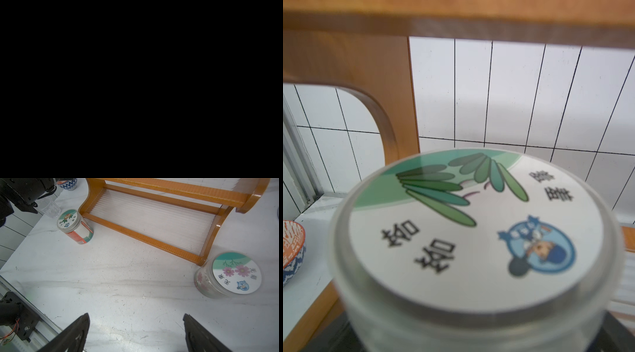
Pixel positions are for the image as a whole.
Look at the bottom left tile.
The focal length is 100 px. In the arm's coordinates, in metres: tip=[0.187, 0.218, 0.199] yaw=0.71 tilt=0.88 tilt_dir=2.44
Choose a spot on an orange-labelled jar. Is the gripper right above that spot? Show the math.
Orange-labelled jar: pixel (75, 226)
Spot straight below the gripper: (149, 313)
Error right in the picture ≈ -0.225 m
Error up in the picture ≈ 0.245 m
Picture right, in the arm's axes = (cos(yaw), sin(yaw)) = (cos(0.71), sin(0.71)) = (0.758, 0.652)
Picture up, in the arm's axes = (-sin(yaw), cos(yaw)) = (-0.652, 0.758)
Move = error right · picture right + error up · picture up = -0.225 · (0.758, 0.652) + 0.245 · (-0.652, 0.758) = (-0.330, 0.039) m
Goal = tip + move = (0.187, 0.218) + (-0.330, 0.039) = (-0.143, 0.257) m
Distance to move = √((-0.330)² + 0.039²) = 0.332 m
Lined up (within 0.02 m)? 0.332 ≥ 0.02, so no
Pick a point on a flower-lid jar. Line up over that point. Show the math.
Flower-lid jar: pixel (228, 274)
Spot straight below the gripper: (149, 313)
Error right in the picture ≈ 0.156 m
Error up in the picture ≈ 0.066 m
Picture right, in the arm's axes = (cos(yaw), sin(yaw)) = (cos(0.71), sin(0.71)) = (0.758, 0.652)
Picture up, in the arm's axes = (-sin(yaw), cos(yaw)) = (-0.652, 0.758)
Move = error right · picture right + error up · picture up = 0.156 · (0.758, 0.652) + 0.066 · (-0.652, 0.758) = (0.075, 0.152) m
Goal = tip + move = (0.187, 0.218) + (0.075, 0.152) = (0.262, 0.370) m
Distance to move = √(0.075² + 0.152²) = 0.169 m
Lined up before the move (within 0.02 m)? 0.169 ≥ 0.02, so no
